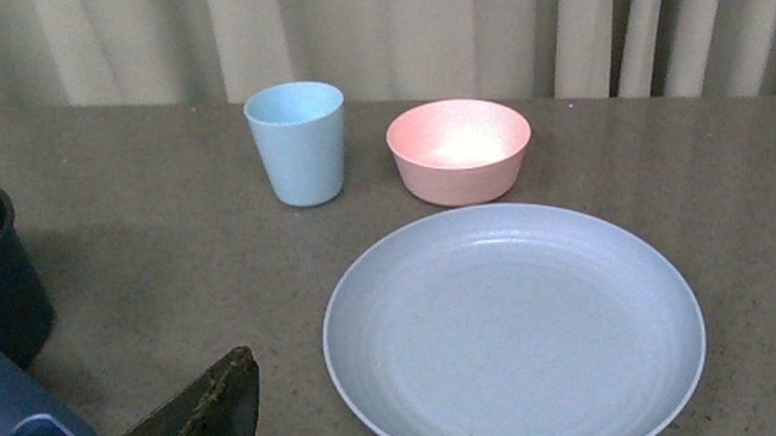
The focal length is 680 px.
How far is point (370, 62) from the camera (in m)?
0.736
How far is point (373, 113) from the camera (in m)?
0.690
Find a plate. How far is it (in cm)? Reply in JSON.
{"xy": [516, 343], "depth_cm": 41.0}
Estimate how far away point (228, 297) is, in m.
0.460
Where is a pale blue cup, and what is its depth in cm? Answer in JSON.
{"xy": [303, 147], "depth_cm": 51.4}
